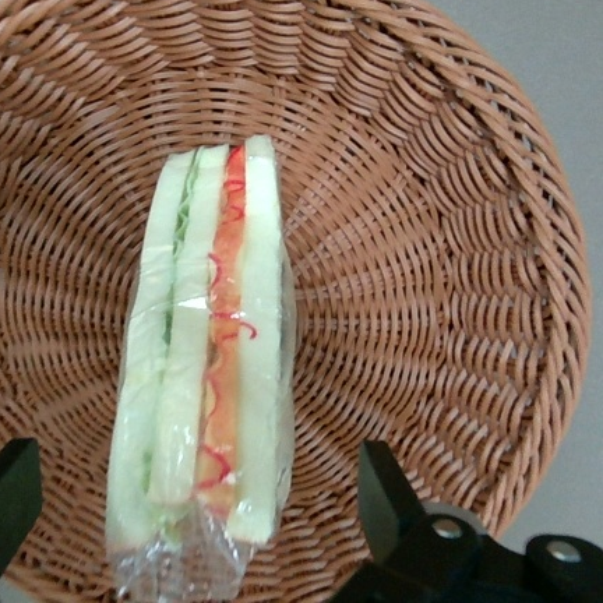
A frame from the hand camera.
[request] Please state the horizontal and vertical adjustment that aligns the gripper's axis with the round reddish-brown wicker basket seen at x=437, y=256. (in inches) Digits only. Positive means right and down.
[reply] +4.0, -1.8
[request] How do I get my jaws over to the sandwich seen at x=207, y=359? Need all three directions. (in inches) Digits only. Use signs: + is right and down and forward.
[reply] +0.0, -1.0, +0.3
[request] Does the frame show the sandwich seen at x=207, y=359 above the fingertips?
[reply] yes
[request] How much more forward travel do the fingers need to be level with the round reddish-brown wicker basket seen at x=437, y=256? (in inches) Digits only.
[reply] 3.6
